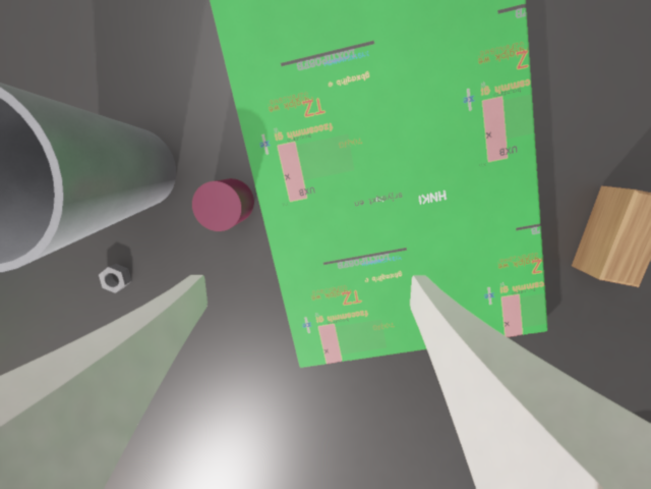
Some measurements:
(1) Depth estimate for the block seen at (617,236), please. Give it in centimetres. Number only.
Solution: 19.4
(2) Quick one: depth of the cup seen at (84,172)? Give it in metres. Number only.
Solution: 0.136
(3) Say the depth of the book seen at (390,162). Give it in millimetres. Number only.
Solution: 208
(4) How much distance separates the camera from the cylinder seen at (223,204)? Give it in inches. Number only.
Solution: 7.9
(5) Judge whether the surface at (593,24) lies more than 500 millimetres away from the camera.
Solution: no
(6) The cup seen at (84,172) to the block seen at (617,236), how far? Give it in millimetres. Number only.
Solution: 260
